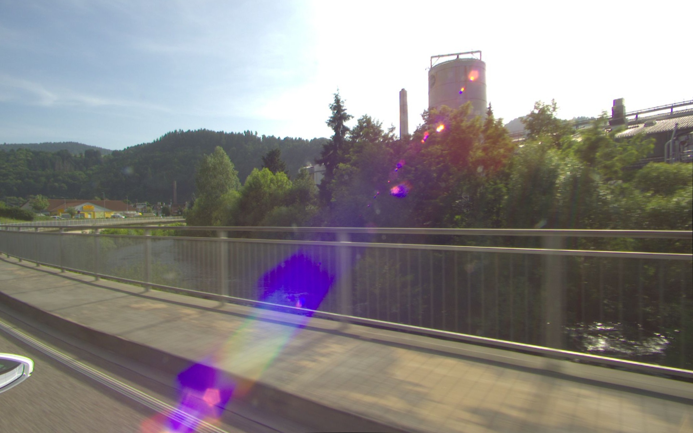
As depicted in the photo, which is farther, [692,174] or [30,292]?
[692,174]

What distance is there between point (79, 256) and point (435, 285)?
22532 mm

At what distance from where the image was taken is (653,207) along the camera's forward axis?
15693 millimetres

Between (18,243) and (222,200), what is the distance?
37326 millimetres

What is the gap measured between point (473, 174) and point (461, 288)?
7.81m

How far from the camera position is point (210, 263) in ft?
18.4

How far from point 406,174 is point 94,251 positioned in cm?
2270

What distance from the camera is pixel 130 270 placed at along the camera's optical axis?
710cm

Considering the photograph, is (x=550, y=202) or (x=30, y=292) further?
(x=550, y=202)

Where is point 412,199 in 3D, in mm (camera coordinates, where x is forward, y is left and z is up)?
(26884, -4993, 1746)

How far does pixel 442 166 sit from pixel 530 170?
19.2 ft

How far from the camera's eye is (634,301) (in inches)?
718

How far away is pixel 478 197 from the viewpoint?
25.4m

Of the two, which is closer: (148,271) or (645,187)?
(148,271)

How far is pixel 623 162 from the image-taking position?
19525 millimetres

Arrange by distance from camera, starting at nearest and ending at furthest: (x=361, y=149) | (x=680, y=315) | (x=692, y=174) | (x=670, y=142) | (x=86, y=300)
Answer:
(x=86, y=300)
(x=680, y=315)
(x=692, y=174)
(x=361, y=149)
(x=670, y=142)

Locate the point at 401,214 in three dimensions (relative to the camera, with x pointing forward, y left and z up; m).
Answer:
(26.39, -4.07, 0.63)

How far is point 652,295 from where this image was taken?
1943 centimetres

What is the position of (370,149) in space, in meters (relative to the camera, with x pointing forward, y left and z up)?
(27.94, -1.87, 5.57)

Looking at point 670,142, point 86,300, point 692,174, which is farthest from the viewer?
point 670,142

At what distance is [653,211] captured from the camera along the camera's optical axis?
52.4 feet

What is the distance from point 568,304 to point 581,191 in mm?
6795

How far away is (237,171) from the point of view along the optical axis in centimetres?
5459
